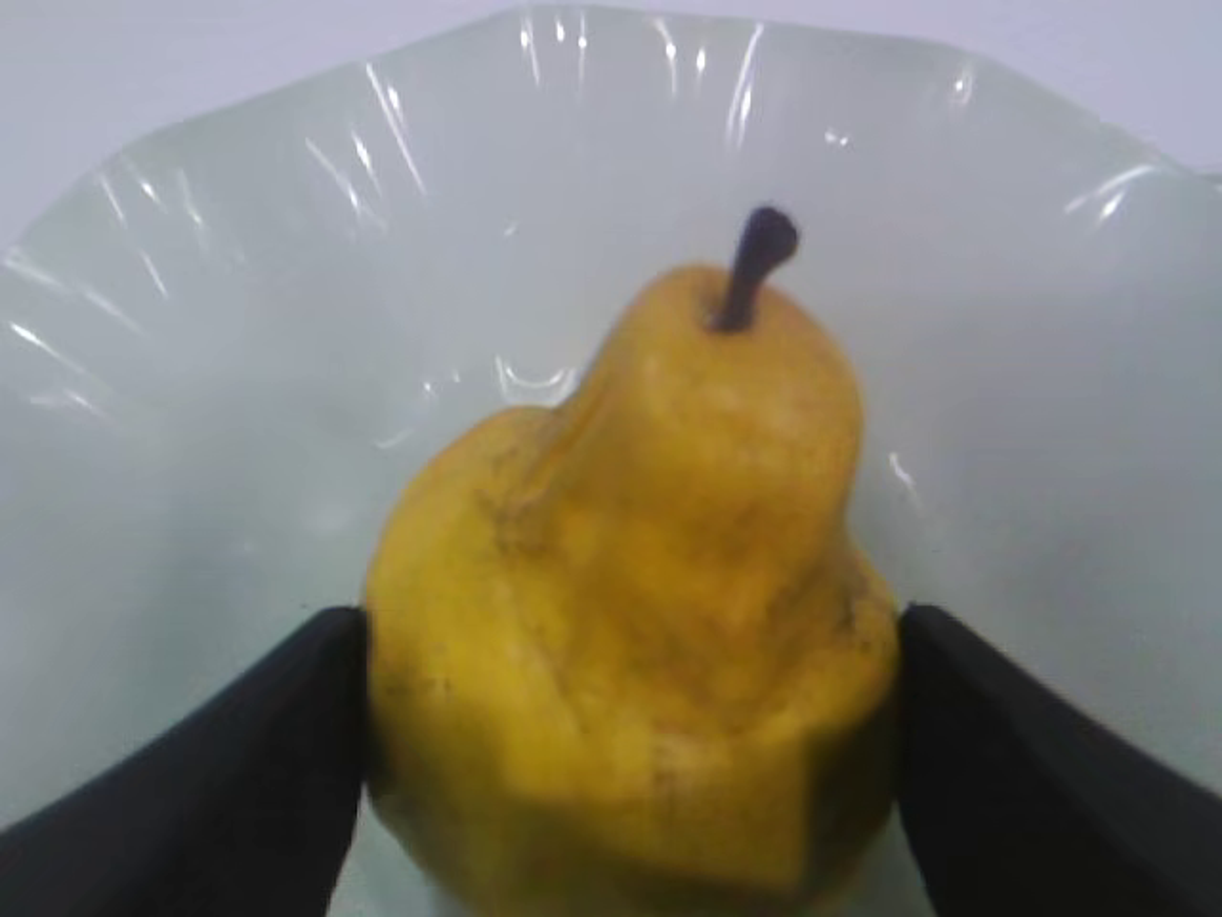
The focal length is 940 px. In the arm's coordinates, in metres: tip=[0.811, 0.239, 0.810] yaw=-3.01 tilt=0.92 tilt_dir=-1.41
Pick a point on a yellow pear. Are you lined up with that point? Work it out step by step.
Yellow pear: at (631, 633)
Where the gripper would land if it went straight down: (630, 674)
Offset right in the image ≈ 0.000 m
Offset up in the image ≈ -0.007 m (as if seen from straight overhead; perspective puts the point's pixel above the landing spot)
Image right, in the arm's axes = (cos(yaw), sin(yaw)) = (cos(-3.01), sin(-3.01)) = (-0.991, -0.131)
Image up, in the arm's axes = (-sin(yaw), cos(yaw)) = (0.131, -0.991)
Move = offset right × image right + offset up × image up = 0.000 × (-0.991, -0.131) + (-0.007) × (0.131, -0.991) = (-0.001, 0.007) m
Goal = tip + move = (0.811, 0.239) + (-0.001, 0.007) = (0.810, 0.246) m
Distance to move = √((-0.001)² + 0.007²) = 0.007 m
Lined up (within 0.02 m)? 0.007 < 0.02, so yes
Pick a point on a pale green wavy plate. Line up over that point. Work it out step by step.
Pale green wavy plate: at (231, 344)
Where the gripper would land if it went straight down: (630, 674)
Offset right in the image ≈ -0.069 m
Offset up in the image ≈ 0.060 m
Image right, in the arm's axes = (cos(yaw), sin(yaw)) = (cos(-3.01), sin(-3.01)) = (-0.991, -0.131)
Image up, in the arm's axes = (-sin(yaw), cos(yaw)) = (0.131, -0.991)
Move = offset right × image right + offset up × image up = -0.069 × (-0.991, -0.131) + 0.060 × (0.131, -0.991) = (0.076, -0.050) m
Goal = tip + move = (0.811, 0.239) + (0.076, -0.050) = (0.887, 0.189) m
Distance to move = √(0.076² + (-0.050)²) = 0.091 m
Lined up before moving (within 0.02 m)? 0.091 ≥ 0.02, so no
